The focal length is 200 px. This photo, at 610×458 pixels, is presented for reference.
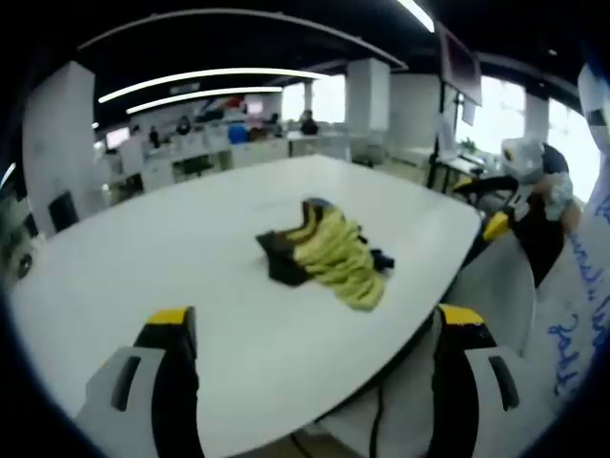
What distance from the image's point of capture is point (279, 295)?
1.137 ft

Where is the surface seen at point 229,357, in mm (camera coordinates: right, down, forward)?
(-122, 193, 231)

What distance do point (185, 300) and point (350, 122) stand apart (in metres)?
4.705

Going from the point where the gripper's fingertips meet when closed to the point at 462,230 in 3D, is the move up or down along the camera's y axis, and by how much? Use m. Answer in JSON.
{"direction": "up", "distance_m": 0.031}

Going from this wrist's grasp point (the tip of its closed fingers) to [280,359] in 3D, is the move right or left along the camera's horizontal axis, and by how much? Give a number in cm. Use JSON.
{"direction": "left", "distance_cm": 4.3}

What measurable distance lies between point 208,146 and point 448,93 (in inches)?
181.63

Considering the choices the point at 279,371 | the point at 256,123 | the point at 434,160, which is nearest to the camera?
the point at 279,371

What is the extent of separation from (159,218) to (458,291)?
3.038ft

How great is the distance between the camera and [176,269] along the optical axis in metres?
0.383

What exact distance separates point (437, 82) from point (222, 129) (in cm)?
453.4

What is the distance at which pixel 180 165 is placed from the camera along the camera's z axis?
103.27 inches

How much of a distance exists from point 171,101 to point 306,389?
6.808 m

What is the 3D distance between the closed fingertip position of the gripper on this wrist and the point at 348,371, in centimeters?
18.5

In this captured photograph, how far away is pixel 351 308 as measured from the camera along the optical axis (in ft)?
1.055

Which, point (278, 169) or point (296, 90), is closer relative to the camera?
point (278, 169)

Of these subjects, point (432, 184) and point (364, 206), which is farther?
point (432, 184)

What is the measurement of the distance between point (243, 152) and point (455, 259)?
7.951 feet

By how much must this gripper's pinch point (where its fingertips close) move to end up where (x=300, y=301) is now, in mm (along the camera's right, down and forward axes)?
(-19, 83, 213)

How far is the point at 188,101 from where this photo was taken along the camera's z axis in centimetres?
428.3

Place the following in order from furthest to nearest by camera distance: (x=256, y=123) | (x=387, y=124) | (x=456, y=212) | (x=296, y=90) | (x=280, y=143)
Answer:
(x=296, y=90)
(x=256, y=123)
(x=387, y=124)
(x=280, y=143)
(x=456, y=212)

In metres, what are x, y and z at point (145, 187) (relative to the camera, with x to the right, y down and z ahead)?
(-1.880, -0.414, 1.669)

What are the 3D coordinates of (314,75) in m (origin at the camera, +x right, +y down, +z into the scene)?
(0.026, -4.149, 4.577)

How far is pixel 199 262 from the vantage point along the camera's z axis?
0.410 m

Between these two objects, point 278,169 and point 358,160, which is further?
point 358,160

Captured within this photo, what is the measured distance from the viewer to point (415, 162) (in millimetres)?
4151

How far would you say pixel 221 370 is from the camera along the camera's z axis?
20.9cm

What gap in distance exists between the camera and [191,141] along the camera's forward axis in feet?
6.277
